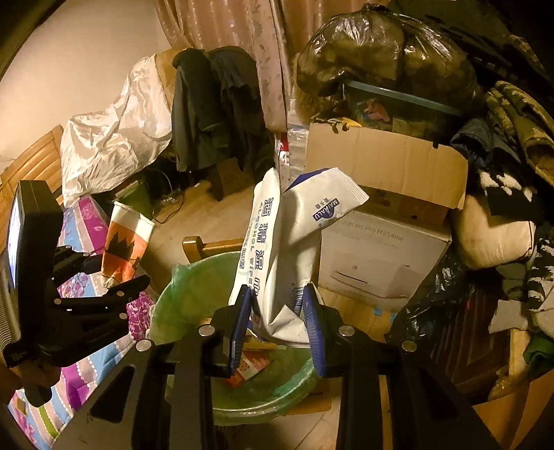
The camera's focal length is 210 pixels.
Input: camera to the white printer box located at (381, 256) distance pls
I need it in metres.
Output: 0.602 metres.
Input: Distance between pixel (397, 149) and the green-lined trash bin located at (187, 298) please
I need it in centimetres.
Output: 50.0 centimetres.
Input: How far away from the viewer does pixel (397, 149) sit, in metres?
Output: 0.370 metres.
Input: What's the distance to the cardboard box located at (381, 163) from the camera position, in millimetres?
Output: 395 millimetres.
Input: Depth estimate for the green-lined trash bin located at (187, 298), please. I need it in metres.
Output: 0.327 metres.
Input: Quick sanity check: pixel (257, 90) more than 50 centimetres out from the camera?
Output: Yep.
